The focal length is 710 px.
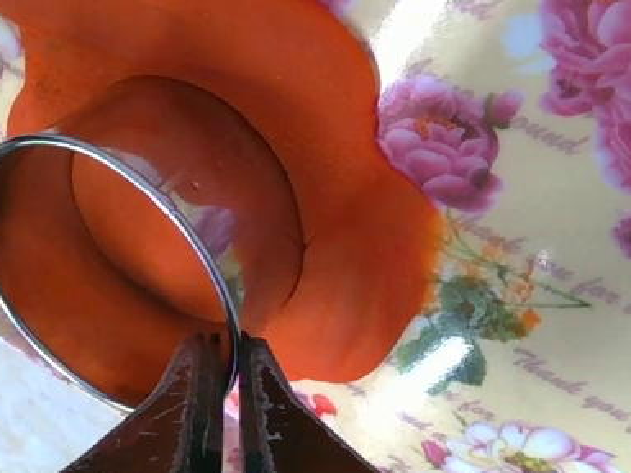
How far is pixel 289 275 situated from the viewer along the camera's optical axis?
0.157 metres

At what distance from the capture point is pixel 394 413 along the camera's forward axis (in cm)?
17.8

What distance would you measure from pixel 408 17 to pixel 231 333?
6.6 cm

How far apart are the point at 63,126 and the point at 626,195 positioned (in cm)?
10.7

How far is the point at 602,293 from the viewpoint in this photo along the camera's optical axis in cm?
13.8

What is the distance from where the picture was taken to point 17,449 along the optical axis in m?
0.296

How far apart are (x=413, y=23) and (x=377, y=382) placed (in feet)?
0.286

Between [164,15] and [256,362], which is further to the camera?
[164,15]

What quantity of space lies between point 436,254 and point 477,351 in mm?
25

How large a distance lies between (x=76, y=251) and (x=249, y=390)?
0.088m

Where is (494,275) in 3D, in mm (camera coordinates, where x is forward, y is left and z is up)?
(145, -35, -8)

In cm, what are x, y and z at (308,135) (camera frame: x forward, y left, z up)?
(14.3, 0.2, 2.0)

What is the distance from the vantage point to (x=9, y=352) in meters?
0.255

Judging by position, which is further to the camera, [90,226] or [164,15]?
[90,226]

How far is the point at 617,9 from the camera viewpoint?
0.113 meters

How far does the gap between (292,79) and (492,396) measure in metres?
0.083

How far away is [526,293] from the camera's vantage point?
5.69 inches

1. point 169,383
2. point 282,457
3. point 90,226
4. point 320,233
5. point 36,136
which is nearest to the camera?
point 282,457

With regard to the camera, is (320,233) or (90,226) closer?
(320,233)

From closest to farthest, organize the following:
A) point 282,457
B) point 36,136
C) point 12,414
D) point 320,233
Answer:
point 282,457 → point 36,136 → point 320,233 → point 12,414

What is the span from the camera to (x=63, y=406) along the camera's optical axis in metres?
0.259

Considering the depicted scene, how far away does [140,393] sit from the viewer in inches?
6.47

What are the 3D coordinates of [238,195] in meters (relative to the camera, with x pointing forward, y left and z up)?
(0.140, 0.015, 0.008)
